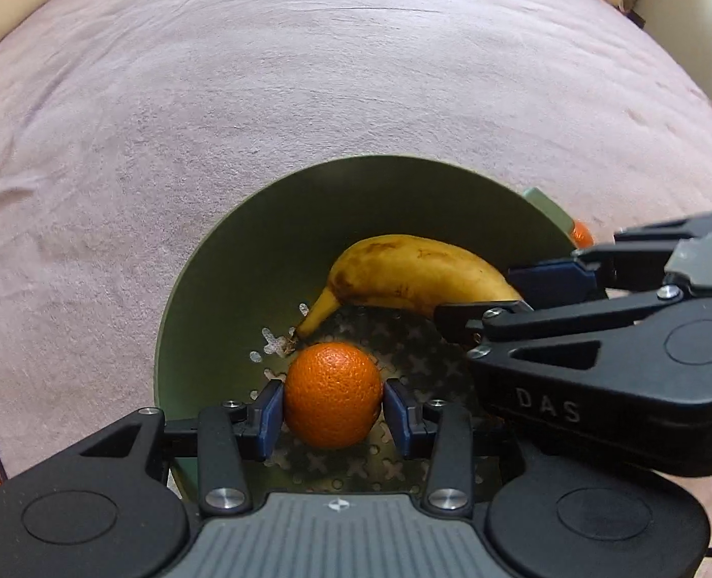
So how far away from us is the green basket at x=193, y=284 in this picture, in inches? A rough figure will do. 6 in or so.
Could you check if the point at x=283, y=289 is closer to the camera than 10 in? Yes
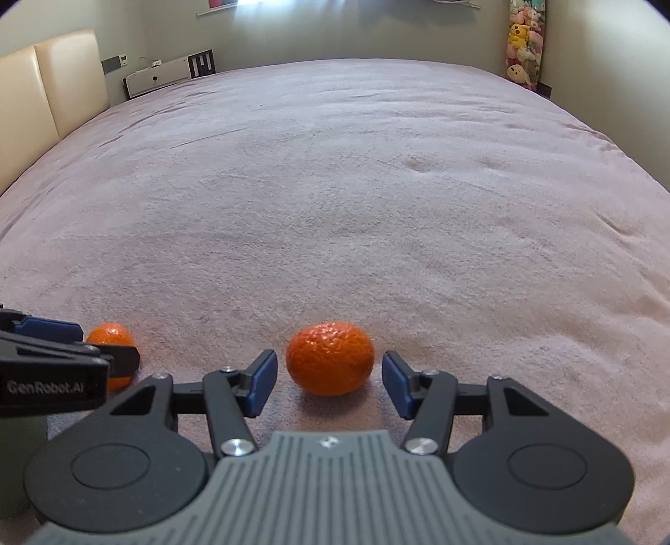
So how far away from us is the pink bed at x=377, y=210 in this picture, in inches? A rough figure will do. 11 in or so.
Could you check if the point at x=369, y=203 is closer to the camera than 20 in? Yes
